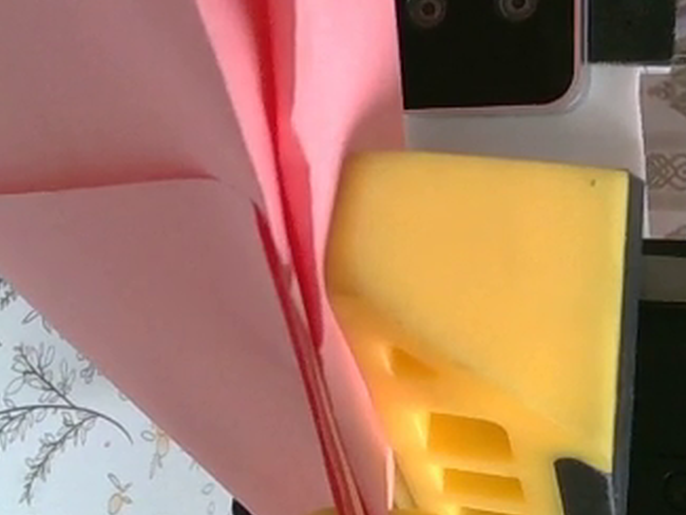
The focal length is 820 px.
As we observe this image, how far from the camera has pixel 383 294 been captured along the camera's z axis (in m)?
0.076

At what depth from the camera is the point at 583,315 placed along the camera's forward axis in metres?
0.084

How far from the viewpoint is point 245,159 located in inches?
2.55

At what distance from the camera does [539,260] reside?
0.272 feet

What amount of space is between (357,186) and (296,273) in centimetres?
1.2

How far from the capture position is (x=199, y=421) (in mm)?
106

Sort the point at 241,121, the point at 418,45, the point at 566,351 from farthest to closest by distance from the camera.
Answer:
the point at 418,45 > the point at 566,351 > the point at 241,121

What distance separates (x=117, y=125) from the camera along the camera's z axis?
6.9cm

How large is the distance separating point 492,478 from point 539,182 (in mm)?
37

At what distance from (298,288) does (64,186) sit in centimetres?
2.6

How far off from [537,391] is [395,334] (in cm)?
1.6

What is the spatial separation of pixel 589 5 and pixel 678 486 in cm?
9.2

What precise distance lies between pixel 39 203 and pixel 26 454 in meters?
0.212

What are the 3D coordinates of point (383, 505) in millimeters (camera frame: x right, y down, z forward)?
(4, 25, 83)

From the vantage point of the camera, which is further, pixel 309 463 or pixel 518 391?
pixel 309 463

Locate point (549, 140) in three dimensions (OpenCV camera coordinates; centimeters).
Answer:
(4.3, -2.4, 16.8)

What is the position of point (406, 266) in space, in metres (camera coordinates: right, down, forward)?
(0.006, 0.001, 0.077)

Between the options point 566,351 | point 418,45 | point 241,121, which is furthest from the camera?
point 418,45

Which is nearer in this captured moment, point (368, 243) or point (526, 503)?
point (368, 243)

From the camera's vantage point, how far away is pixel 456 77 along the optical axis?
0.527ft

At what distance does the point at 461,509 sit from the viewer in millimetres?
106

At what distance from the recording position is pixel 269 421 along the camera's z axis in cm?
9.6

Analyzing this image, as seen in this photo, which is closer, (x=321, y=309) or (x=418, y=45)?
(x=321, y=309)
